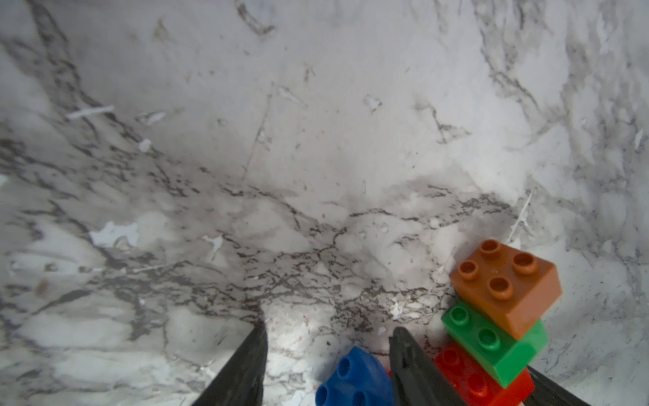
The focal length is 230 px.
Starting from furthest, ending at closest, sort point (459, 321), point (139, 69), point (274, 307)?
point (459, 321) → point (274, 307) → point (139, 69)

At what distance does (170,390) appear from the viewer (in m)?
0.090

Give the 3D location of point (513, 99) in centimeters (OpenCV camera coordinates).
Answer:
(9.4, -5.1, 11.4)

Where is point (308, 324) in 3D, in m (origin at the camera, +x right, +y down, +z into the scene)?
(-0.009, 0.050, 0.104)

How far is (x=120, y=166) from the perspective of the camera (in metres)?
0.070

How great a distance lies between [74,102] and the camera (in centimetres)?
6.4

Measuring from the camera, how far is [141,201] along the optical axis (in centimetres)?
7.4

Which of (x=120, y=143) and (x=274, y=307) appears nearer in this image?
(x=120, y=143)

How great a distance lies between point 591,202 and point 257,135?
0.726 feet

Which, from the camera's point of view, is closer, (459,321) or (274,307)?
(274,307)

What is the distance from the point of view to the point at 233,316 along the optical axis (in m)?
0.092

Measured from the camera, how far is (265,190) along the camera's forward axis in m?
0.085

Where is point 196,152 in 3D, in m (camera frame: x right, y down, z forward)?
(-0.044, -0.017, 0.076)

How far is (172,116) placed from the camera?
2.82 inches

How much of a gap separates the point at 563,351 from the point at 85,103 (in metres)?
0.330

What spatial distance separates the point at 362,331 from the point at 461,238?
0.070m

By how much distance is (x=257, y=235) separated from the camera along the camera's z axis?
88mm

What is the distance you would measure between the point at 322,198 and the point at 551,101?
137 mm

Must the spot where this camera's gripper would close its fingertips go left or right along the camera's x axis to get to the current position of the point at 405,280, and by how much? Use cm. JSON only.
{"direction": "right", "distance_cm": 4.0}

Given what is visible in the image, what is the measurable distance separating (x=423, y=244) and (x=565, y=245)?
0.123m

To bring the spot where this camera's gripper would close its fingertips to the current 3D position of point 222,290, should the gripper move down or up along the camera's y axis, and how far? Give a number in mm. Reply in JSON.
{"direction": "up", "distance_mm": 20}

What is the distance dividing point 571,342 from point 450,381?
6.42 inches

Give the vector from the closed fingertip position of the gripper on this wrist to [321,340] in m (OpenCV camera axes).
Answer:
(-0.003, 0.009, 0.013)

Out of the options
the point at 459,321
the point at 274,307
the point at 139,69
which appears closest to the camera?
the point at 139,69

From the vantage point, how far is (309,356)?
0.108m

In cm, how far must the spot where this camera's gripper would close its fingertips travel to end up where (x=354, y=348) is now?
2.7
